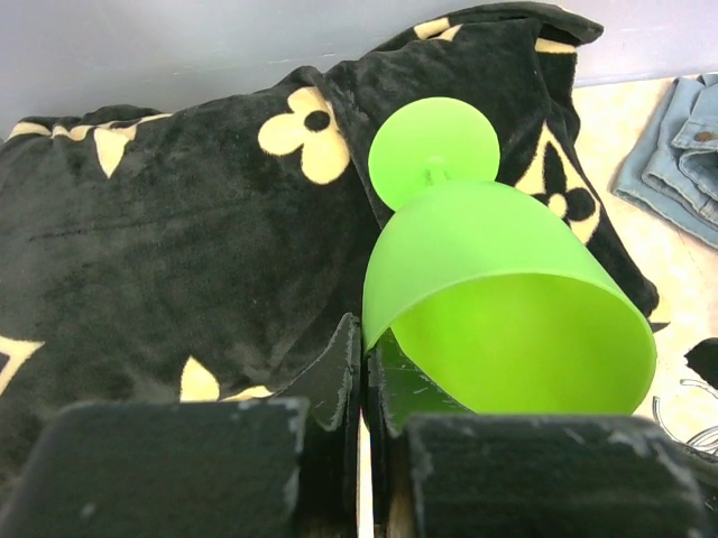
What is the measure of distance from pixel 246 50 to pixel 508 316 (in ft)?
1.546

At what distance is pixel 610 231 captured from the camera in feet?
1.288

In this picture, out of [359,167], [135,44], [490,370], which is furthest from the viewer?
[135,44]

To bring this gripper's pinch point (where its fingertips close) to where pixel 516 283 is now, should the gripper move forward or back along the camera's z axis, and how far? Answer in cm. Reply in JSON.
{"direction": "forward", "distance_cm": 2.8}

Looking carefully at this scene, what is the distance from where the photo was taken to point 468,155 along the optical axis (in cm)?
24.6

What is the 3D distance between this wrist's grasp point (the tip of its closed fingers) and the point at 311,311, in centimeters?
20.8

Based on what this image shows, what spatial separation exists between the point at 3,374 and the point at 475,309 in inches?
14.17

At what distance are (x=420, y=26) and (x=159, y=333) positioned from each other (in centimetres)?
41.0

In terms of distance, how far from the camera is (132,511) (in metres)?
0.030

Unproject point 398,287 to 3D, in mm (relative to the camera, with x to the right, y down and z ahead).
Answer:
(9, 5, 115)

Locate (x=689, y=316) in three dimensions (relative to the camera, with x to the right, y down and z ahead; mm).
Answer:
(405, 59, 540)

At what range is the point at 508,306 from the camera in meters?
0.175

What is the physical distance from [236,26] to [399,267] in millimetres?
464

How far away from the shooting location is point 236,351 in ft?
1.165

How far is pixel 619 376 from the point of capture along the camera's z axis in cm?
13.0

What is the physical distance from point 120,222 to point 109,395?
137 millimetres

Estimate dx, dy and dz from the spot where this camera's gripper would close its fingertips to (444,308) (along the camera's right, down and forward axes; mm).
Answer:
(32, -3, 34)

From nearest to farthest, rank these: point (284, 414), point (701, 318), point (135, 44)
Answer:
1. point (284, 414)
2. point (135, 44)
3. point (701, 318)

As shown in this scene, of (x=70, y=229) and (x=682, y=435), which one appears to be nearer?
(x=70, y=229)

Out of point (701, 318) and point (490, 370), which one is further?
point (701, 318)

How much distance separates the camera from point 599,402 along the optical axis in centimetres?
13.3

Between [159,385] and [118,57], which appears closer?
[159,385]

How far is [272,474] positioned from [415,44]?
0.477 metres

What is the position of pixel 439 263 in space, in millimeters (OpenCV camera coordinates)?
(19, -1, 111)

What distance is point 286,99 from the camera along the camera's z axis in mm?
387

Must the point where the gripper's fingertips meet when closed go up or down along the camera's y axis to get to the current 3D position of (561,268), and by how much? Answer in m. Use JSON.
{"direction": "up", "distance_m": 0.019}

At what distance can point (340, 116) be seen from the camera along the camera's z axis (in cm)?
35.7
